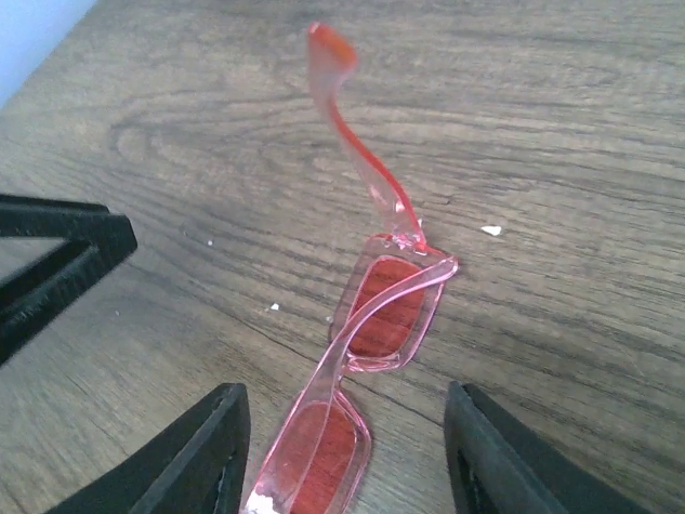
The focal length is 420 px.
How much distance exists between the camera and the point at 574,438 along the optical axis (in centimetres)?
15.5

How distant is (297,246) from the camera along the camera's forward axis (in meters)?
0.24

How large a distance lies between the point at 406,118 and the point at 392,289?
0.365ft

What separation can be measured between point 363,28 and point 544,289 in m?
0.23

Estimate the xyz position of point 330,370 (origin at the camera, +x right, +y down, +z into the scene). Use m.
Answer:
(-0.006, 0.053, 0.198)

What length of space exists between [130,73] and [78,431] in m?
0.33

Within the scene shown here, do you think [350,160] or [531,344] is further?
[350,160]

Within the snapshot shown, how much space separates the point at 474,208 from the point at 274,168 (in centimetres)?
13.0

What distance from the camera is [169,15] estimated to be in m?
0.43

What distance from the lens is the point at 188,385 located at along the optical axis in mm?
220

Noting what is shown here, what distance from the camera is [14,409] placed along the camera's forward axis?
9.94 inches

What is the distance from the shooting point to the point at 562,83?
229 millimetres

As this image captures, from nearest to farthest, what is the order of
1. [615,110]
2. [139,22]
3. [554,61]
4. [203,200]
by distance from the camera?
[615,110]
[554,61]
[203,200]
[139,22]

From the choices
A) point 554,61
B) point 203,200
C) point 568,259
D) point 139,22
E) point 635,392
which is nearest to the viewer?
point 635,392

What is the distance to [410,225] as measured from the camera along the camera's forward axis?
0.22 meters

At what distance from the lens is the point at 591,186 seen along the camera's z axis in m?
0.20

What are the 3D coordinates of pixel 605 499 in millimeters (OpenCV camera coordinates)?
(33, 31, 53)

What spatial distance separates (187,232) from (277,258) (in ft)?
0.24

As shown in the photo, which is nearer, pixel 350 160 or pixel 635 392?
pixel 635 392

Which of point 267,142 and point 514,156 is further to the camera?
point 267,142

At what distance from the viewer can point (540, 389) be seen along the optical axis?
0.545ft

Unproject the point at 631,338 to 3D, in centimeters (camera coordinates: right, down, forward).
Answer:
(11.3, 3.2, 16.4)
